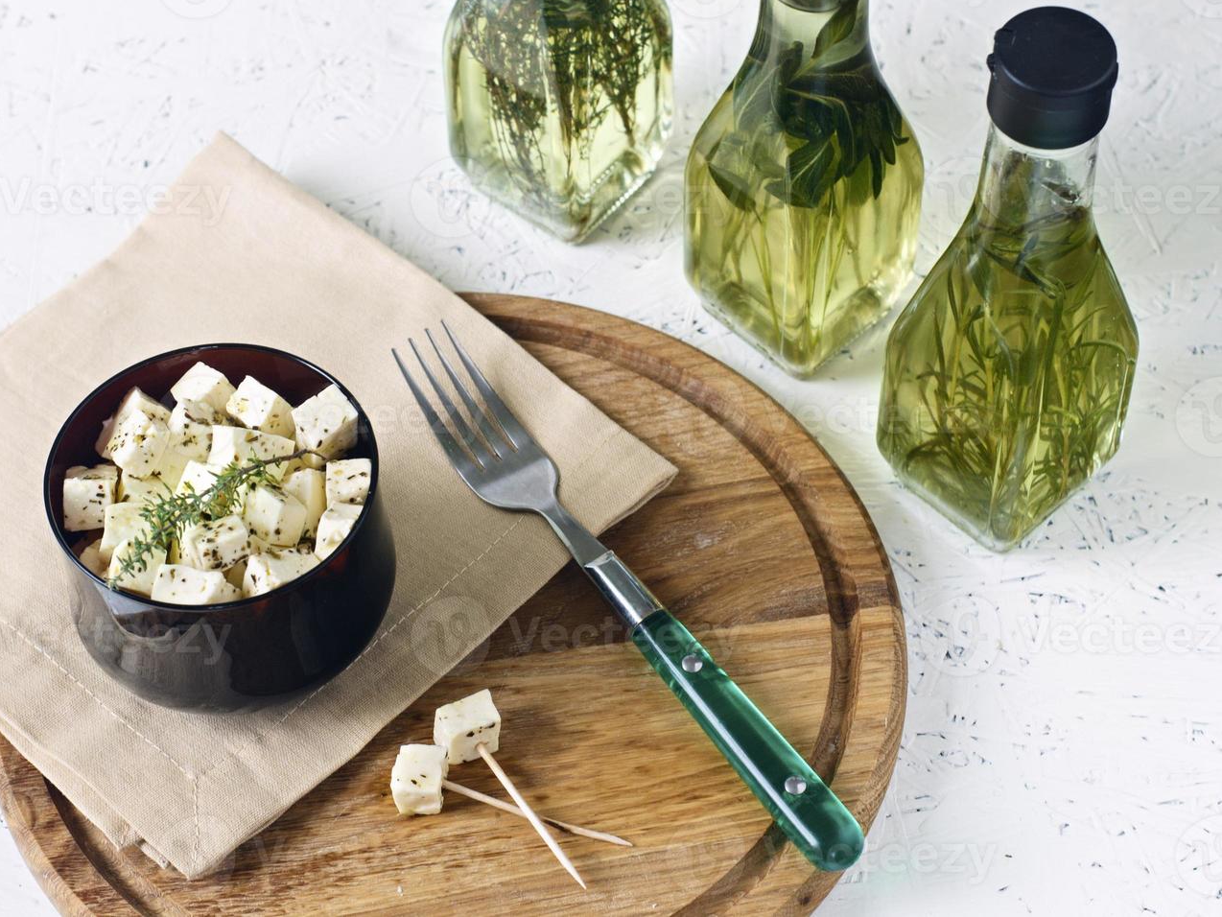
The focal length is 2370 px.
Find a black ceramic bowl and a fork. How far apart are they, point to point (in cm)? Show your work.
Black ceramic bowl: pixel (238, 628), depth: about 61.0 cm
Fork: pixel (640, 610), depth: about 65.9 cm
Gap across the image: about 10.6 cm
Depth gap = 65.9 - 61.0 = 4.9 cm
Distance = sqrt(gap across the image^2 + depth gap^2) = sqrt(10.6^2 + 4.9^2) = 11.7 cm
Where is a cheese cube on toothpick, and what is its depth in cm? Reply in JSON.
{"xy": [481, 741], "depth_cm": 64.4}
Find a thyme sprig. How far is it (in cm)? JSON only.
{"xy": [198, 510], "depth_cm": 61.5}
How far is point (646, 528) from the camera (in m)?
0.701
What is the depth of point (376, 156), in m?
0.818
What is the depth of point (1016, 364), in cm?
64.5
